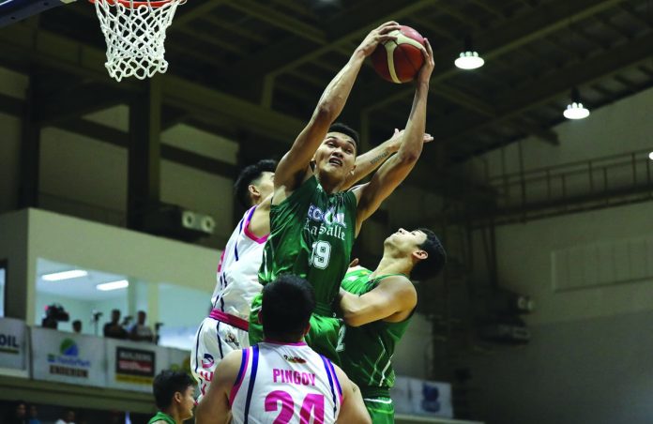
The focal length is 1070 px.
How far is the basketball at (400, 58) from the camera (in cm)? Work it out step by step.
Opposite edges: (419, 33), (383, 78)
True span ≈ 31.8 cm
Apparent span = sqrt((419 - 383)^2 + (78 - 33)^2) = 58 px
Distance = focal length * true span / apparent span = 1070 * 31.8 / 58 = 586.7 cm
